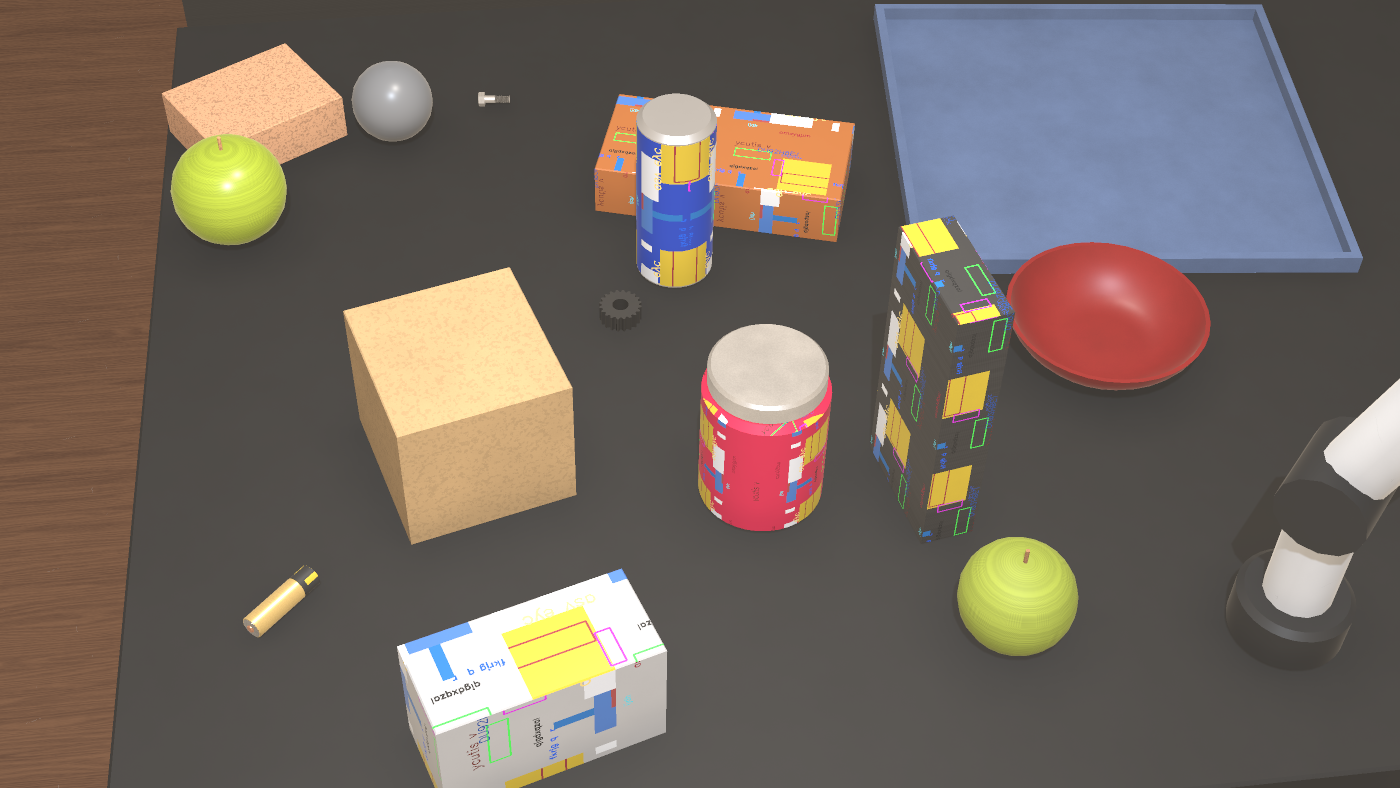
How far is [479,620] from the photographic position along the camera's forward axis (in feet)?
3.387

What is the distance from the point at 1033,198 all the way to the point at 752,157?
0.211m

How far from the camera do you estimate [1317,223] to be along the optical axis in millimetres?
1390

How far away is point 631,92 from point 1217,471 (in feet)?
1.782

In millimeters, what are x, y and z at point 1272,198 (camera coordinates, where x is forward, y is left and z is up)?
(1408, -422, 144)

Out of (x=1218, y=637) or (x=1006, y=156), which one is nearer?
(x=1218, y=637)

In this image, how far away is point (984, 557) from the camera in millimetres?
1098

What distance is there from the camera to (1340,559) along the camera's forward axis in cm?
106.5

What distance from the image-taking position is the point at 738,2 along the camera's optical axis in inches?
61.79

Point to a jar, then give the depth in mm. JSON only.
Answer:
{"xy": [764, 427], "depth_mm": 1112}

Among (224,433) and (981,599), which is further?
(224,433)

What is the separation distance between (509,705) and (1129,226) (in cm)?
63.1

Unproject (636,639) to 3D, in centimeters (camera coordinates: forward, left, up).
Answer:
(102.6, 3.4, -13.2)

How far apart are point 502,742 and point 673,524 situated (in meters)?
0.218

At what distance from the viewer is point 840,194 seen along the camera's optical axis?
1343mm

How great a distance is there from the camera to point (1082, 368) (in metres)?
1.281

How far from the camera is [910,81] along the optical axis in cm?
149.6

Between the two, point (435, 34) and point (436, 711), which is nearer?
point (436, 711)
